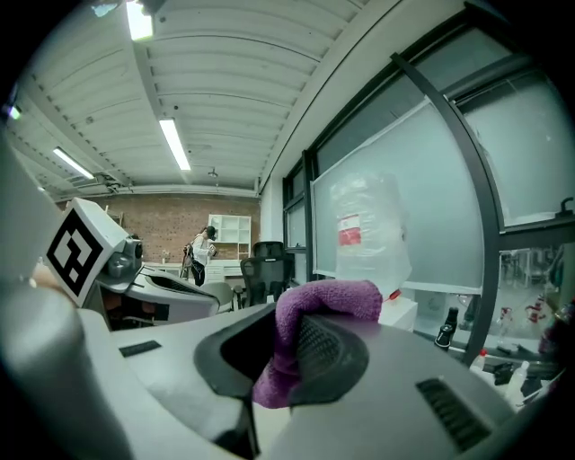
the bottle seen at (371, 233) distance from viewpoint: 1.2 feet.
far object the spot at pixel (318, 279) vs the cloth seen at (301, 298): The spot at pixel (318, 279).
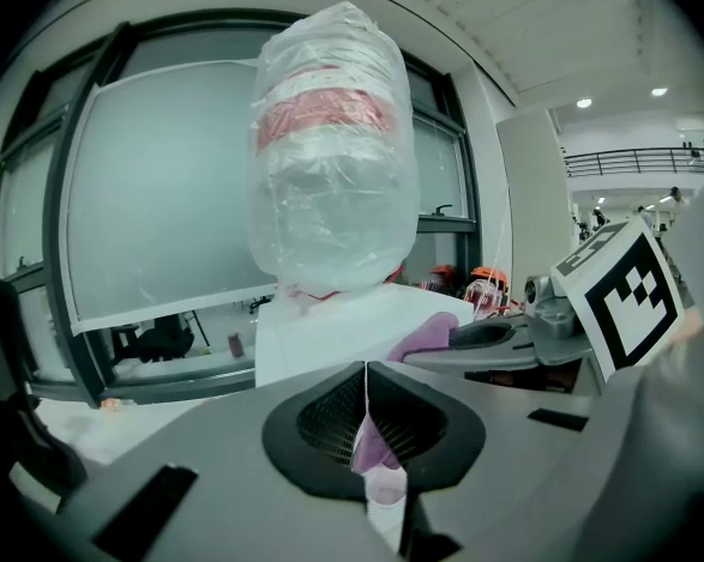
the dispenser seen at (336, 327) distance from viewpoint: 0.7 feet.
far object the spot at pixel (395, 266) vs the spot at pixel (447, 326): The spot at pixel (395, 266).
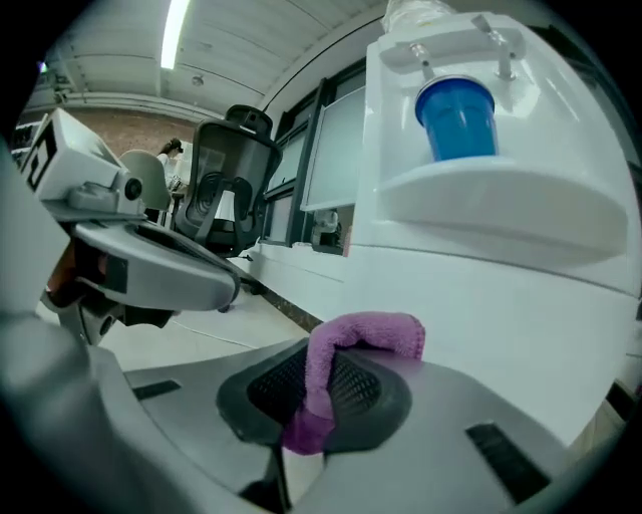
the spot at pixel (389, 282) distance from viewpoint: 0.4 feet.
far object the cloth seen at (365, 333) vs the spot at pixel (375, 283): The spot at pixel (375, 283).
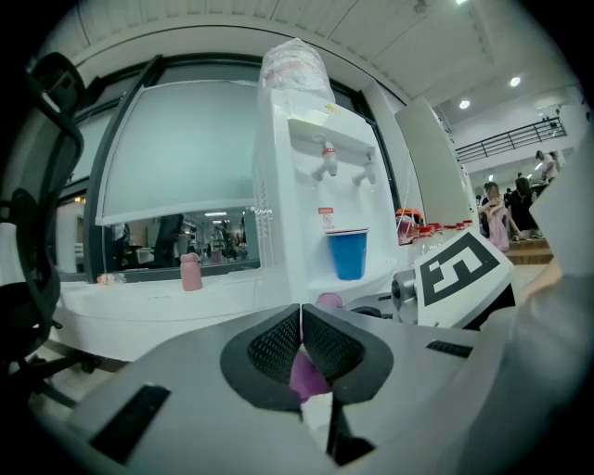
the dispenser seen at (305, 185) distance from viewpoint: 0.8 feet.
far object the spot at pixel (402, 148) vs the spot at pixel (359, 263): The spot at pixel (402, 148).
